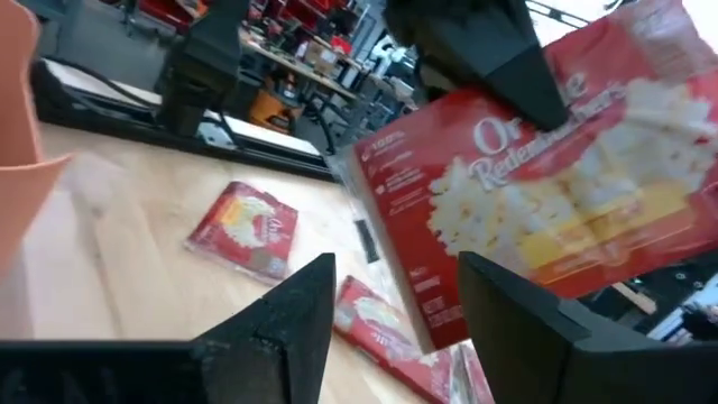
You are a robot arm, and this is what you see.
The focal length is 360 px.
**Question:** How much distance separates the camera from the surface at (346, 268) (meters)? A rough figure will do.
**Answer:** around 0.50 meters

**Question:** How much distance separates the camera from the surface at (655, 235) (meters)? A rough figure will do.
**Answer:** around 0.14 meters

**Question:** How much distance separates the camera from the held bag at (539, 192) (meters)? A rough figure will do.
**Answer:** around 0.15 meters

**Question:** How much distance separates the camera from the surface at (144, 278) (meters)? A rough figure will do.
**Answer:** around 0.30 meters

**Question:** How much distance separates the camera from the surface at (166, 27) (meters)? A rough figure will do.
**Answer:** around 2.96 meters

